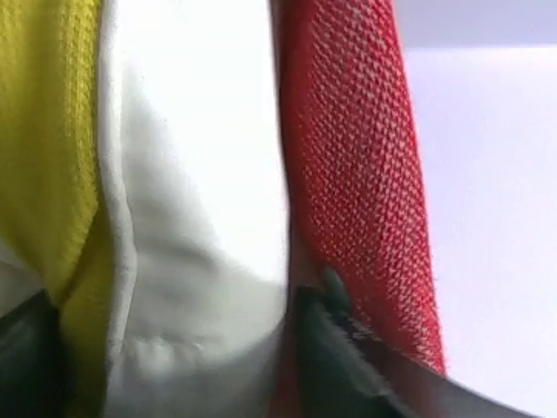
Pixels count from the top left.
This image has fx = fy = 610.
Order pixel (471, 340) and pixel (57, 82) by distance to the camera: which is closest? Answer in a sentence.

In the comparison between pixel (471, 340) and pixel (57, 82), the closer to the camera is pixel (57, 82).

What distance separates pixel (124, 196) from the camera? Answer in a sentence.

The camera sees pixel (124, 196) at a depth of 10.2 cm.

If I'm looking through this camera, how far away is pixel (172, 403)? Answer in a sentence.

From the viewpoint of this photo, pixel (172, 403) is 11.4 cm away.

Of the two, pixel (398, 323) and pixel (13, 74), which is closest to the camera? Answer in a sentence.

Weighing pixel (398, 323) against pixel (13, 74) for camera distance, the nearer is pixel (13, 74).

From the camera, how far is pixel (474, 407)? Answer in a sentence.

The z-distance from the camera to pixel (474, 407) is 7.7 cm.

